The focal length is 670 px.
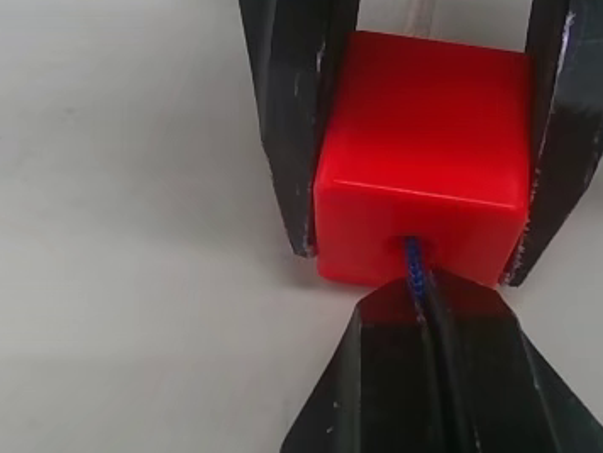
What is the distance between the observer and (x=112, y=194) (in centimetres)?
13.0

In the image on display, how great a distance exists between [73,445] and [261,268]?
41mm

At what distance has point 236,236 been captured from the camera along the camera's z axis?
0.402 ft

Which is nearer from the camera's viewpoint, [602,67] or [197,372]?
[602,67]

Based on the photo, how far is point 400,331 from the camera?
78mm

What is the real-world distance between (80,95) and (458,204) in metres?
0.090

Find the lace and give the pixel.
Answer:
(412, 274)

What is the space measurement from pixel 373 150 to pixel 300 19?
0.065ft

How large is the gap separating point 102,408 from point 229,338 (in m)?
0.022

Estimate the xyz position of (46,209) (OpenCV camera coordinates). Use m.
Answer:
(-0.047, -0.003, 0.128)

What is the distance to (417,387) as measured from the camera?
6.6 cm

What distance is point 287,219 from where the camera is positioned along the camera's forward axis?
0.102 meters

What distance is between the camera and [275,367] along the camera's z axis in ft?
0.357

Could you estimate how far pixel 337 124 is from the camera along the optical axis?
9.5 centimetres

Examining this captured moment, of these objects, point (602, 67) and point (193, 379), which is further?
point (193, 379)

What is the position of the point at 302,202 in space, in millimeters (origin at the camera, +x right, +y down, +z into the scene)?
(0, -3, 98)

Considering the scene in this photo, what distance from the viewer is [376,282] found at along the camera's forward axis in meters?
0.107
